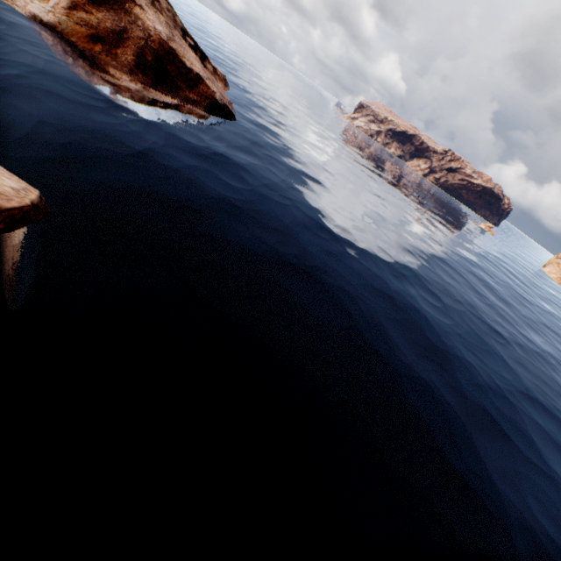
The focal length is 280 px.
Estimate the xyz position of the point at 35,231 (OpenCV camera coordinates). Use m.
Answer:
(-8.67, -1.72, 9.92)

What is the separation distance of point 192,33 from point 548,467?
341 ft

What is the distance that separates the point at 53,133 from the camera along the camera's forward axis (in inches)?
565

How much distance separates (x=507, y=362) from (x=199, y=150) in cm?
3084

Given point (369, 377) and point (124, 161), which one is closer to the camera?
point (369, 377)

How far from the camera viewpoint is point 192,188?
1745 centimetres

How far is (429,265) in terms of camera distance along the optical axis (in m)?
32.6

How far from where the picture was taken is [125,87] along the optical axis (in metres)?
23.8

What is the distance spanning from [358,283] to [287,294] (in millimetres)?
7191

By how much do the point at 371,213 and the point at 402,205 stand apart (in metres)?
20.0

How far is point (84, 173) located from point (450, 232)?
206 feet

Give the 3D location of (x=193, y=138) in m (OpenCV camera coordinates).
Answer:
(-7.28, -11.89, 23.41)

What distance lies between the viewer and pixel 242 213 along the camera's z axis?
731 inches

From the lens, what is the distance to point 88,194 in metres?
12.6

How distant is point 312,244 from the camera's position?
20.5 m

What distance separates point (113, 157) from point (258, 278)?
1062 centimetres

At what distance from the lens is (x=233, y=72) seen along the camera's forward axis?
6278 cm

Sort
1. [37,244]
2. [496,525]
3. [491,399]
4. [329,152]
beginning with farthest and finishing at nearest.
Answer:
[329,152], [491,399], [496,525], [37,244]

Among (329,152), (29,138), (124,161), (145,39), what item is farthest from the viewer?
(329,152)

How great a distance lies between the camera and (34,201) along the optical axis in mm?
8320

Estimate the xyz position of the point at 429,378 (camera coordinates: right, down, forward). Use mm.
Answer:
(8521, 5572, 15992)

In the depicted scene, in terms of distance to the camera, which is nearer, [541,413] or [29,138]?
[29,138]

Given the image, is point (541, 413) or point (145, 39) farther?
point (145, 39)
